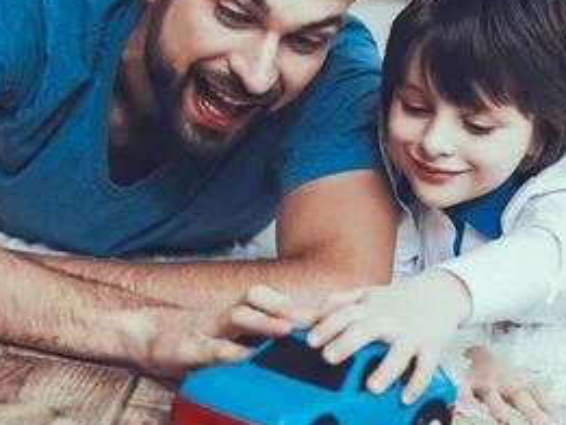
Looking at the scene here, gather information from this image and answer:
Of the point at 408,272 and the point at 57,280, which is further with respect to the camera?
the point at 408,272

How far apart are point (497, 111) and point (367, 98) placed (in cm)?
16

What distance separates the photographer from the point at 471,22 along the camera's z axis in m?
1.34

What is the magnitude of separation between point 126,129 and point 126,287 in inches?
10.1

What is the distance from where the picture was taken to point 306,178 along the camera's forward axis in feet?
4.46

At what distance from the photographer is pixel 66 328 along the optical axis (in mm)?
1146

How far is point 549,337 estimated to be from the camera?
144 cm

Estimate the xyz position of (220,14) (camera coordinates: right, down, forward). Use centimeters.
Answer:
(-7, -21, 126)

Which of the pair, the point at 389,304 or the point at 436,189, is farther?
the point at 436,189

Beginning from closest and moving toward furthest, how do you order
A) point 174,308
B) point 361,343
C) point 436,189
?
1. point 361,343
2. point 174,308
3. point 436,189

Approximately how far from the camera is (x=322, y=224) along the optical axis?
1.33 m

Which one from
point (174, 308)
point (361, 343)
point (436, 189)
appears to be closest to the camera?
point (361, 343)

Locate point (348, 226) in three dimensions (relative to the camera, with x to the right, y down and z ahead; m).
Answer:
(0.07, 0.02, 1.32)

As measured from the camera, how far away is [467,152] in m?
1.37

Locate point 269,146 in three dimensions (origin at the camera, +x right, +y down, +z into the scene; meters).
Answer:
(-0.02, -0.08, 1.44)

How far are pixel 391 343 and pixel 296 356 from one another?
81mm

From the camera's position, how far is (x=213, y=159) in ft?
4.73

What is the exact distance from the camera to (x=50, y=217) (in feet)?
4.93

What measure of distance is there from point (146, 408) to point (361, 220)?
0.39 metres

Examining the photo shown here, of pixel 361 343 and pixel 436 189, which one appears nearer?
pixel 361 343

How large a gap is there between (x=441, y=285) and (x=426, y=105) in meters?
0.31

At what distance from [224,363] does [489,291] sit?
29cm

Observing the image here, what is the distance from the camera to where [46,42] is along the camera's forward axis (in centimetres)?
136
